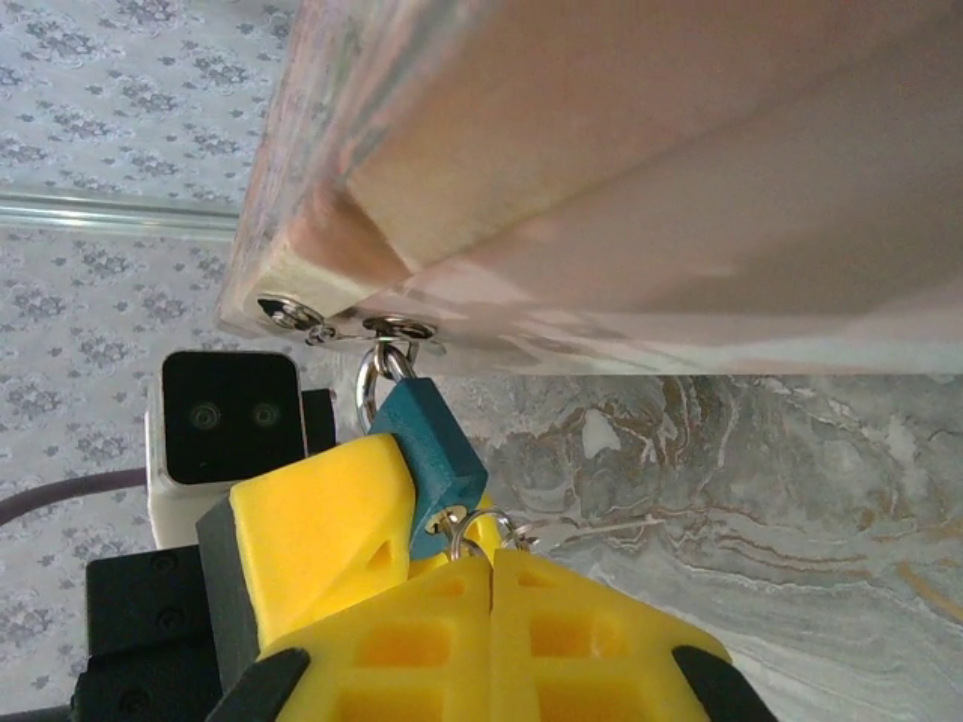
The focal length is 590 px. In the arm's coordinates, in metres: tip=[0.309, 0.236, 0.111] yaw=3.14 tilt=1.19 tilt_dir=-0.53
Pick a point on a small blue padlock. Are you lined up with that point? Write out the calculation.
Small blue padlock: pixel (432, 448)
Spot straight below the gripper: (864, 517)
Offset right in the picture ≈ -0.012 m
Offset up in the picture ≈ 0.020 m
Picture right, in the arm's axes = (cos(yaw), sin(yaw)) = (cos(3.14), sin(3.14)) = (-1.000, 0.002)
Picture up, in the arm's axes = (-sin(yaw), cos(yaw)) = (-0.002, -1.000)
Move = offset right * picture right + offset up * picture up = -0.012 * (-1.000, 0.002) + 0.020 * (-0.002, -1.000) = (0.012, -0.020) m
Goal = tip + move = (0.309, 0.236) + (0.012, -0.020) = (0.321, 0.216) m
Distance to move = sqrt(0.012^2 + (-0.020)^2) = 0.023 m
Lined up (within 0.02 m)? 0.023 >= 0.02, so no
